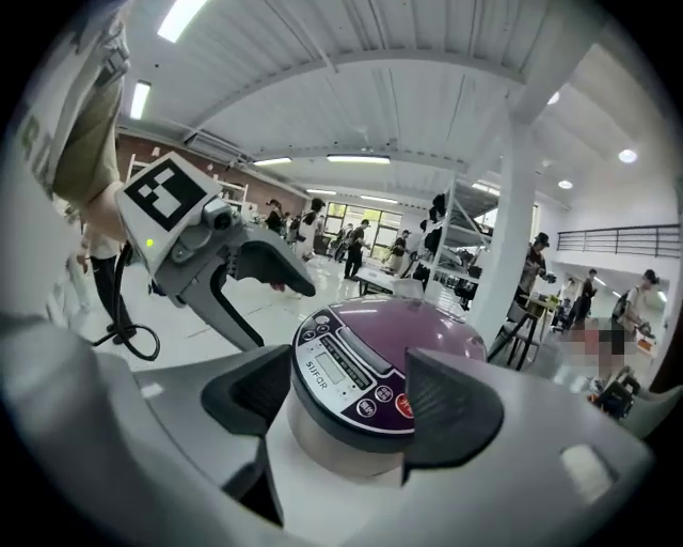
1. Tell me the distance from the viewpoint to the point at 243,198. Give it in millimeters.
Roughly 3906 mm from the viewpoint.
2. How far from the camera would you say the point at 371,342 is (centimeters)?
Depth: 17.9 cm.
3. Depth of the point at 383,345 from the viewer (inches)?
Maybe 6.8 in.
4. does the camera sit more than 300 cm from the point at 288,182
Yes
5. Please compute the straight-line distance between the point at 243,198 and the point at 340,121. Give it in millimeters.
Straight line: 3441 mm.
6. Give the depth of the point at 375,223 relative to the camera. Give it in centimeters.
Roughly 464.1 cm from the viewpoint.
